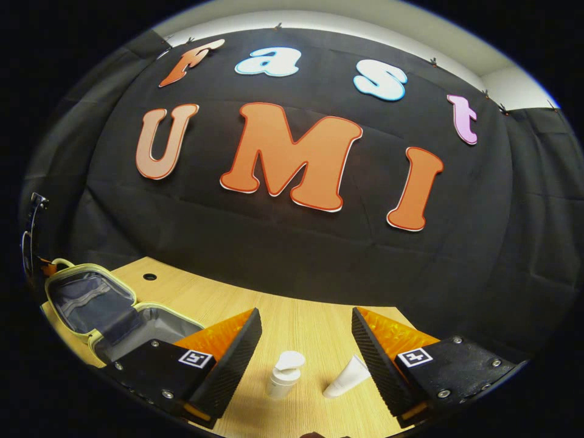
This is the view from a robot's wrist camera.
Figure out whether the matt wood-grain table at (302, 328) or the surface at (383, 267) is nearer the camera.
The matt wood-grain table at (302, 328).

Figure out whether the surface at (399, 303) or the surface at (412, 113) is nearer the camera.
The surface at (412, 113).

How far away does the surface at (394, 204) sit from the point where this was shot?
53.8cm.

So how far away from us is the surface at (179, 292) in this picture?
50.9cm.

Estimate the true distance between the surface at (179, 292) and the matt wood-grain table at (302, 328).
40.7cm.

